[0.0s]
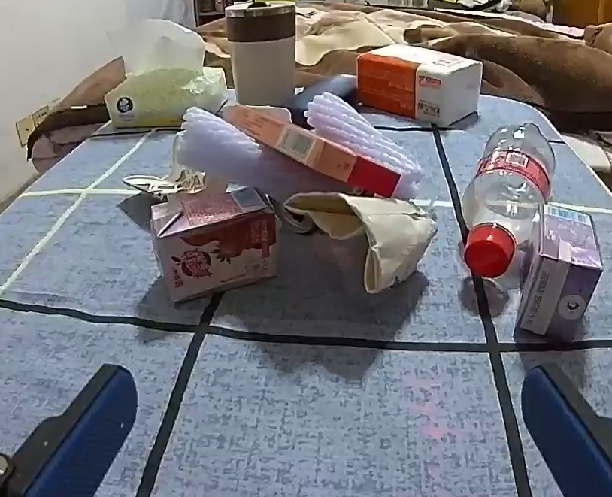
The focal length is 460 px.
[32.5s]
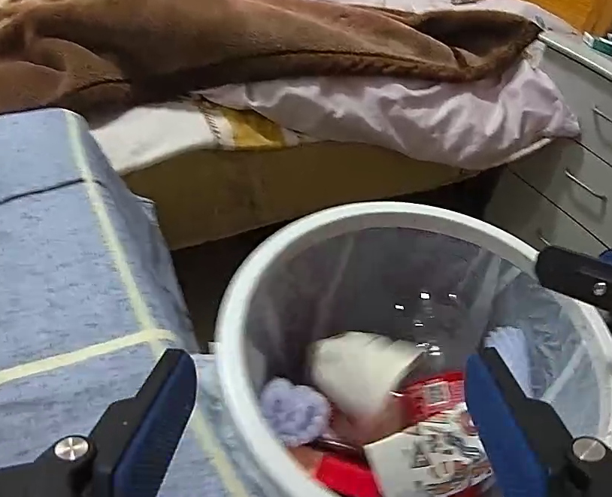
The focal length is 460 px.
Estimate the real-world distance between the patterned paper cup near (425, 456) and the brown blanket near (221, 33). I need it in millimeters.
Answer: 584 millimeters
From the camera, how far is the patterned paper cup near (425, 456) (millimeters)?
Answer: 222 millimeters
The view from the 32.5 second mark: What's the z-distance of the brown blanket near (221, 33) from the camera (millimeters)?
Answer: 594 millimeters
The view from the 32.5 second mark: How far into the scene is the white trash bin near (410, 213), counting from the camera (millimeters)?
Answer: 322 millimeters
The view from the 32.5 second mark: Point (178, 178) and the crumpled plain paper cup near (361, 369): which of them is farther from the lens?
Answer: Point (178, 178)
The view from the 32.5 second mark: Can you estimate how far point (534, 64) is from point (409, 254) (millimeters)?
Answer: 641 millimeters
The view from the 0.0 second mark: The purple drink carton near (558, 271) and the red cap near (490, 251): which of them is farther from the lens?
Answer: The red cap
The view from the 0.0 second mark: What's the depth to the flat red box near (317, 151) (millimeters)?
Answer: 222 millimeters
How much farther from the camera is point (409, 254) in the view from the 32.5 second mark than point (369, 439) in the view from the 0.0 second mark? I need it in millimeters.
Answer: 145 millimeters
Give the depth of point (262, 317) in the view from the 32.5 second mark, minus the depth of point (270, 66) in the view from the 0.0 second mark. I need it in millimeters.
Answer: -238 millimeters
